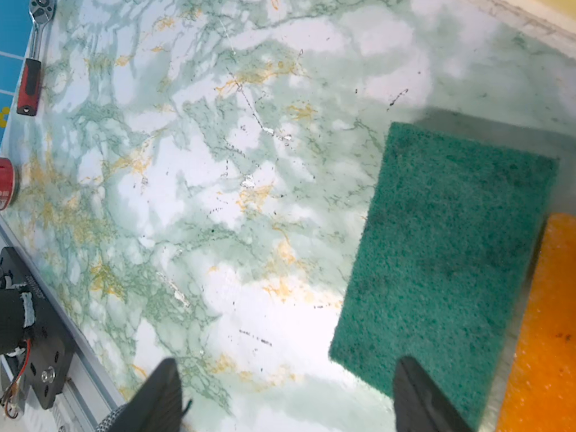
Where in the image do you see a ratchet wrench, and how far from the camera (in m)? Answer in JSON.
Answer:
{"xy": [32, 65], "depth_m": 0.460}

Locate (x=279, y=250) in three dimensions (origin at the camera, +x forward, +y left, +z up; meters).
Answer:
(0.244, 0.004, -0.019)

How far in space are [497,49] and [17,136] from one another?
579 millimetres

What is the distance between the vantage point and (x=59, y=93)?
0.438 metres

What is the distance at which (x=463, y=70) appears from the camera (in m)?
0.181

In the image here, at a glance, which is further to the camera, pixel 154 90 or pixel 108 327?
pixel 108 327

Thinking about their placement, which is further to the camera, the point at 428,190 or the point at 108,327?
the point at 108,327

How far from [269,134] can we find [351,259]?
9.4 centimetres

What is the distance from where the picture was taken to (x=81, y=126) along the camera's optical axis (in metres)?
0.403

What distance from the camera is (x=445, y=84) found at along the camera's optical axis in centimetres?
18.6

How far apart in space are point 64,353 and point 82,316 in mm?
34

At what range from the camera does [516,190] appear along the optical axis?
0.499 feet

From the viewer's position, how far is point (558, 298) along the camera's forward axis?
5.69 inches

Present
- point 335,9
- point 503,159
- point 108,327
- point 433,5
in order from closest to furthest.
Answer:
point 503,159
point 433,5
point 335,9
point 108,327

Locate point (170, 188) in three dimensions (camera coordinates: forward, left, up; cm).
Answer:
(30.9, 9.6, 2.3)

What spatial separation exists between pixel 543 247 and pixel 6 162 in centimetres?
57.9

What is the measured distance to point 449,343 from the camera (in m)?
0.169

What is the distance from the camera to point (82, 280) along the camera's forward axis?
38.5 centimetres
